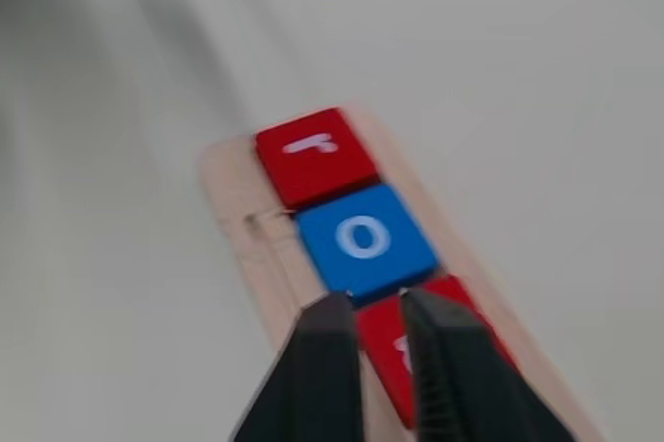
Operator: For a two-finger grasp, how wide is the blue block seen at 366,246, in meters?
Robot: about 0.032 m
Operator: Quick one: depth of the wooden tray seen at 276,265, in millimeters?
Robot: about 173 mm
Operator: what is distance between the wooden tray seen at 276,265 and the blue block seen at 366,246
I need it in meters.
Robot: about 0.027 m
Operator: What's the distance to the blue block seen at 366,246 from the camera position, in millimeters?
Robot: about 170 mm
